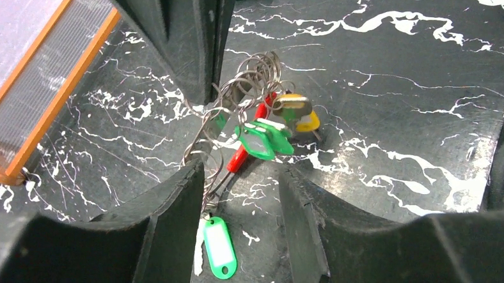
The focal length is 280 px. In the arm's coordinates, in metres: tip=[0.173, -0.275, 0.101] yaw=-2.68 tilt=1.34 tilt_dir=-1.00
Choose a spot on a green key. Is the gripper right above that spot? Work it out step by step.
Green key: at (254, 137)
Spot straight below the gripper: (285, 197)
Error right in the picture ≈ -0.001 m
Error up in the picture ≈ 0.026 m
Picture right, in the arm's axes = (cos(yaw), sin(yaw)) = (cos(-2.68), sin(-2.68)) = (-0.895, -0.445)
Picture up, in the arm's axes = (-sin(yaw), cos(yaw)) = (0.445, -0.895)
Move = error right · picture right + error up · picture up = -0.001 · (-0.895, -0.445) + 0.026 · (0.445, -0.895) = (0.012, -0.023) m
New position = tip + move = (0.173, -0.275) + (0.012, -0.023) = (0.185, -0.298) m
Length of the move = √(0.012² + (-0.023)²) = 0.026 m
Lined up (within 0.02 m)? 0.026 ≥ 0.02, so no
